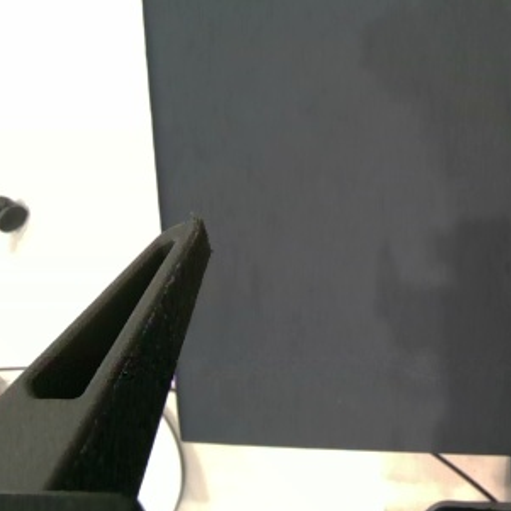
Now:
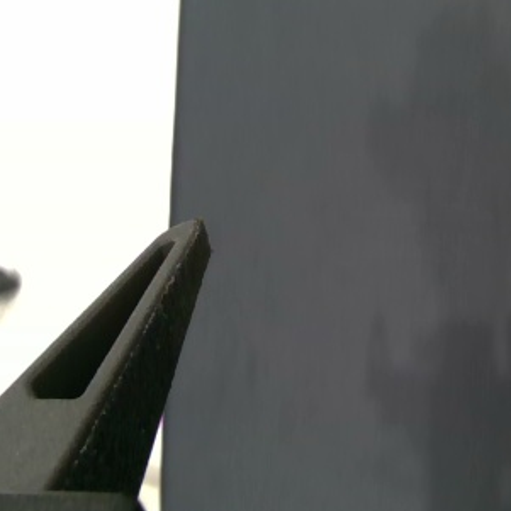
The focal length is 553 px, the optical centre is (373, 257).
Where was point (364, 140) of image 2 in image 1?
[350, 32]
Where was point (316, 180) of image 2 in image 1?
[301, 84]
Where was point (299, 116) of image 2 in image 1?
[275, 10]
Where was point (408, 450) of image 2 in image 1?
[422, 365]
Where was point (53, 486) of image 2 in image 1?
on the gripper
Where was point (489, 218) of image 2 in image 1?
[496, 110]
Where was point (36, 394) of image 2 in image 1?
on the gripper
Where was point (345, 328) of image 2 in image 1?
[347, 244]
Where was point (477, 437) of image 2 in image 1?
[494, 347]
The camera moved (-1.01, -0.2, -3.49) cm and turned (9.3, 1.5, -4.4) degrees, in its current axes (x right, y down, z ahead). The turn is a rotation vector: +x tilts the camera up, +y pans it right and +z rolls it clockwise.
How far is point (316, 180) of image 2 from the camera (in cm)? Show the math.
Match in image 1: (301, 84)
Lens distortion: small
Without the rotation = (301, 84) rotated by (-9.3, -1.5, 4.4) degrees = (299, 173)
Shift in x = 299 − 316 = -17 px
Pixels from centre = 299 − 373 = -74 px
Depth = (focal length × move right − pixels from centre × move ahead) ÷ shift = (553 × (-1.01) − (-74) × (-3.49)) ÷ (-17) = (-558.53 − 258.26) ÷ (-17) = -816.79 ÷ (-17) = 48.0 cm
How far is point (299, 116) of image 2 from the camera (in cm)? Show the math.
Match in image 1: (275, 10)
Lens distortion: small
Without the rotation = (275, 10) rotated by (-9.3, -1.5, 4.4) degrees = (281, 104)
Shift in x = 281 − 299 = -18 px
Pixels from centre = 281 − 373 = -92 px
Depth = (focal length × move right − pixels from centre × move ahead) ÷ shift = (553 × (-1.01) − (-92) × (-3.49)) ÷ (-18) = (-558.53 − 321.08) ÷ (-18) = -879.61 ÷ (-18) = 48.9 cm
